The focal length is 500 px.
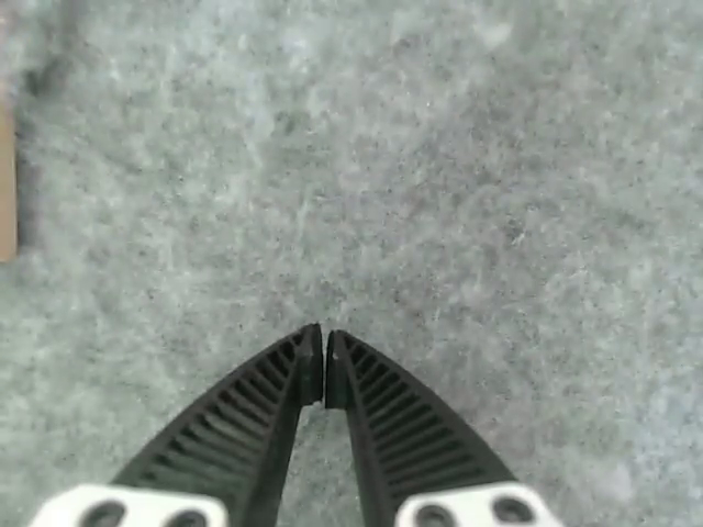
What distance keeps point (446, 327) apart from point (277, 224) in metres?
0.055

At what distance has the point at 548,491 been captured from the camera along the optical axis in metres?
0.142

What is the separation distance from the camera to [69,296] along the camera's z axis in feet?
0.422

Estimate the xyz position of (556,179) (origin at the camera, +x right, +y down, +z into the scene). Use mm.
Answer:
(61, -24, 146)

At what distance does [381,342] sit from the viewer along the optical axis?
13.8 centimetres

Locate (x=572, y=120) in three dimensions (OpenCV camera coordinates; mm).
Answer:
(67, -41, 148)

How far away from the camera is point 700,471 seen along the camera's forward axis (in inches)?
5.81

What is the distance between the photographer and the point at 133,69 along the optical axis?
13.3cm

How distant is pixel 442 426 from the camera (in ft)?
0.301

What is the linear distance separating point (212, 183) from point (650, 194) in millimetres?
128

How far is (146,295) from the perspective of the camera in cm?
13.1

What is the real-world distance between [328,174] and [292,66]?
0.103 feet

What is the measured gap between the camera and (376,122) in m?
0.141

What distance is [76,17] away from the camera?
0.131 metres

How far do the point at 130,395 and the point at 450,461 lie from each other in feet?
0.281

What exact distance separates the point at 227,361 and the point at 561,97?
12.2 cm

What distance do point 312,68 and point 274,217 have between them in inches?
1.70

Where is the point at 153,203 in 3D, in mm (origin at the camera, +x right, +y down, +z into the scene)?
(-51, -15, 132)
